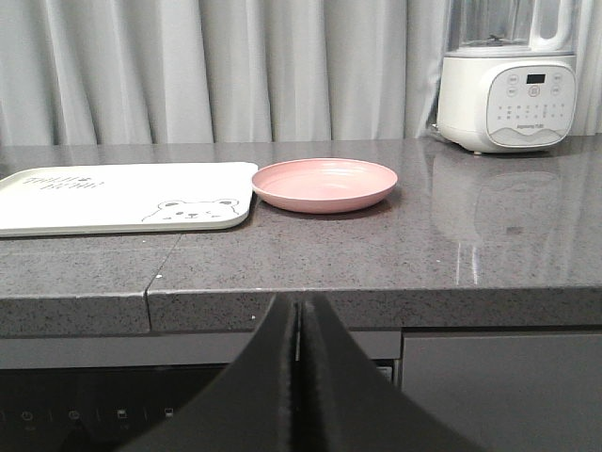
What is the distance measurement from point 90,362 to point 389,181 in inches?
15.96

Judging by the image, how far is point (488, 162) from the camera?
2.595 ft

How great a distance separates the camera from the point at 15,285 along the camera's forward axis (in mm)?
426

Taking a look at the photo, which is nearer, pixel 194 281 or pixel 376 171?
pixel 194 281

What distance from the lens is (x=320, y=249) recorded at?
48.3 cm

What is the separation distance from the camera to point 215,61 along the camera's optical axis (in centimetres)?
97.5

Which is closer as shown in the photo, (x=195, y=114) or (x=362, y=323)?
(x=362, y=323)

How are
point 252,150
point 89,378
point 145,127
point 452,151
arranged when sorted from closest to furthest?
point 89,378 → point 452,151 → point 252,150 → point 145,127

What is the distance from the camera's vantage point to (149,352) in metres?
0.440

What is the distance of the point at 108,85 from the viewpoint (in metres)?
0.996

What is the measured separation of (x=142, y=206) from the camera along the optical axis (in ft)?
1.986

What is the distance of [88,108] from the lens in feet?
3.300

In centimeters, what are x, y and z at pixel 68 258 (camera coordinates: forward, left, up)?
(47.6, 23.4, -4.7)

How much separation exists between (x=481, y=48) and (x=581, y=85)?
0.304 meters

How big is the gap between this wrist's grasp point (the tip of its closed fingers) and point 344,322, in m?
0.310

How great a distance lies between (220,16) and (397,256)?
2.306 feet

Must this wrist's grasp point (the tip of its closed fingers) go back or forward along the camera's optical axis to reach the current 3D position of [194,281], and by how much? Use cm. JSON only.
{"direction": "forward", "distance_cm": 30.4}

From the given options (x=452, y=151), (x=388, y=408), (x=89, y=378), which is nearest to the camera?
(x=388, y=408)

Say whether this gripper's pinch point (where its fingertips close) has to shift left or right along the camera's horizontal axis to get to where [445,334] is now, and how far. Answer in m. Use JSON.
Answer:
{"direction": "right", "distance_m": 0.133}

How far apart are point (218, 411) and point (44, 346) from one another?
44.1 cm

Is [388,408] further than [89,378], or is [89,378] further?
[89,378]

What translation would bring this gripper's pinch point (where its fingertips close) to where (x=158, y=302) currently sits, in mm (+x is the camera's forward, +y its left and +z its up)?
(290, 124, -50)

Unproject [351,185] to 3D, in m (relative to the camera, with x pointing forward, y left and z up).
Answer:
(0.664, -0.073, 0.037)

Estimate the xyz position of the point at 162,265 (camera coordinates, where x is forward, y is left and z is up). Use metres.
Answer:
(0.457, 0.134, -0.052)

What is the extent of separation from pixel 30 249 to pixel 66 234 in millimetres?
40

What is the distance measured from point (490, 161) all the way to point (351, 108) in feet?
1.081

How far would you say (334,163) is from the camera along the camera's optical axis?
713 mm
